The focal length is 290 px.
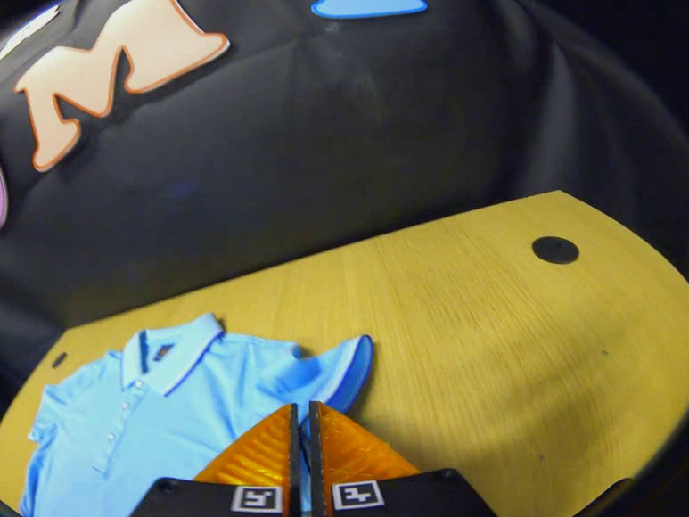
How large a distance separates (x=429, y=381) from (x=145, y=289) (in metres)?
0.458

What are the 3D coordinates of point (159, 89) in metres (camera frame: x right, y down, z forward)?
(-0.218, -0.258, 0.245)

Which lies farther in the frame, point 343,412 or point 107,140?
point 107,140

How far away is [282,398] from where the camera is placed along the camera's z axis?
179 millimetres

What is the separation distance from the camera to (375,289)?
289 mm

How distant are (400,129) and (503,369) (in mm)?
314

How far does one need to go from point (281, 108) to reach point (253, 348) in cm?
30.8

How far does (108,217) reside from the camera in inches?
12.42

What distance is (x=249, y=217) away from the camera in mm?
361

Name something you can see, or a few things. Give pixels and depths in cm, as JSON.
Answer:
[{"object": "light blue polo shirt", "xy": [148, 409], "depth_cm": 19.1}, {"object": "wooden table", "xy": [513, 329], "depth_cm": 18.8}]

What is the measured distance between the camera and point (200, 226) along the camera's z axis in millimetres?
357

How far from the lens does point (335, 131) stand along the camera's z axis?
1.039ft

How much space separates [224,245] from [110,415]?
30.0 cm

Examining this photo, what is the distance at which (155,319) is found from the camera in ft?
1.202

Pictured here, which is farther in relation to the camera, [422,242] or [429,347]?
[422,242]

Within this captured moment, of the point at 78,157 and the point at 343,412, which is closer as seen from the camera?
the point at 343,412

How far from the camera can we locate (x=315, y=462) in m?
0.077

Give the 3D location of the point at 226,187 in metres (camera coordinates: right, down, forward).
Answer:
(-0.147, -0.107, 0.334)
